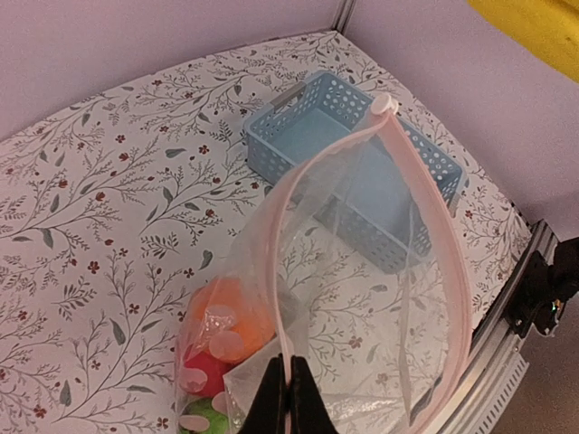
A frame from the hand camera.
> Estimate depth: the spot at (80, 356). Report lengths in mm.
Roughly 285 mm.
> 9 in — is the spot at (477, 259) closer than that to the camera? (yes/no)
No
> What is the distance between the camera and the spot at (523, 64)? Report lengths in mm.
I'd say 442 mm.
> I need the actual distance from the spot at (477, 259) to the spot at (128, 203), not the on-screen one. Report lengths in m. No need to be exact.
~0.56 m
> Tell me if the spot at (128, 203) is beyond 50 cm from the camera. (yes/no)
No
